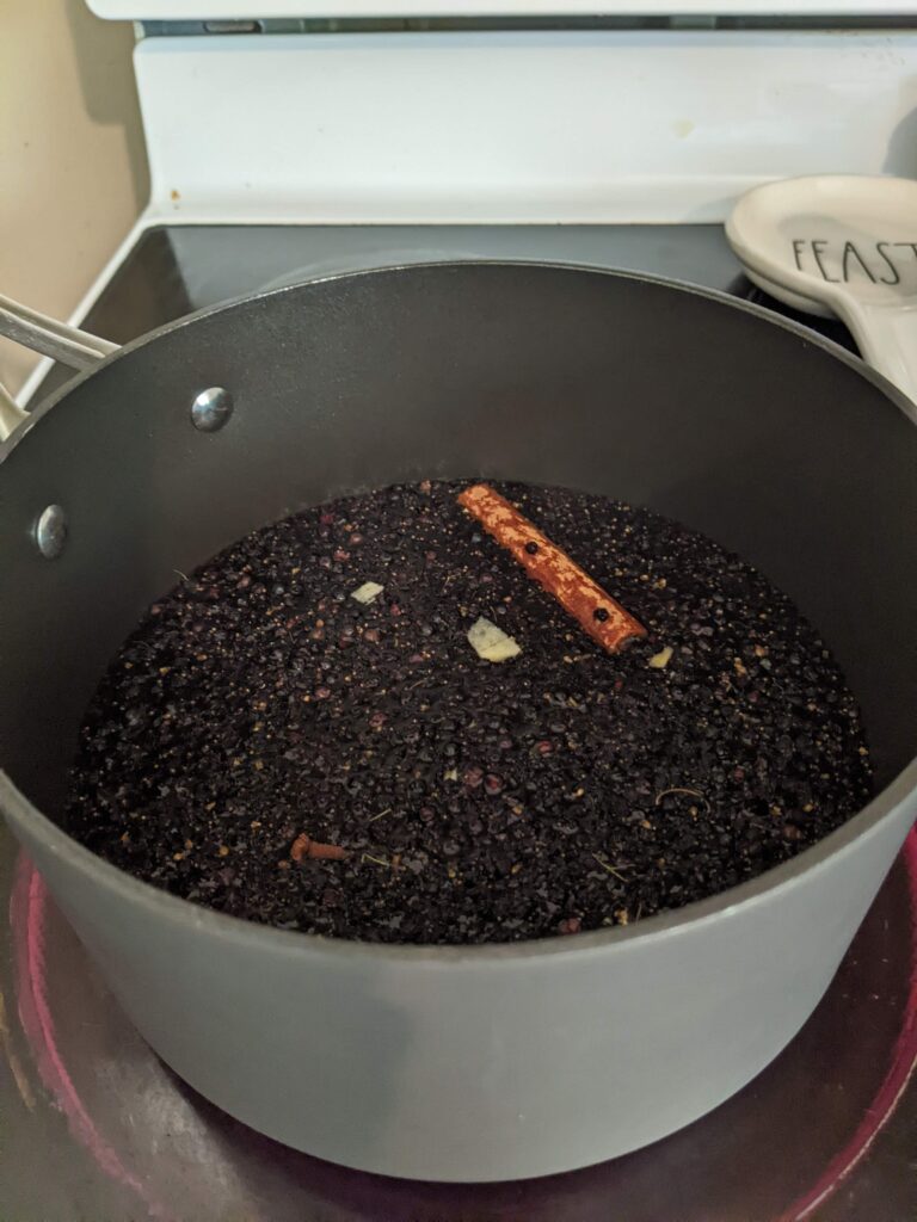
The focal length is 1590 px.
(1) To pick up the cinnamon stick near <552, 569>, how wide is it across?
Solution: 0.4 in
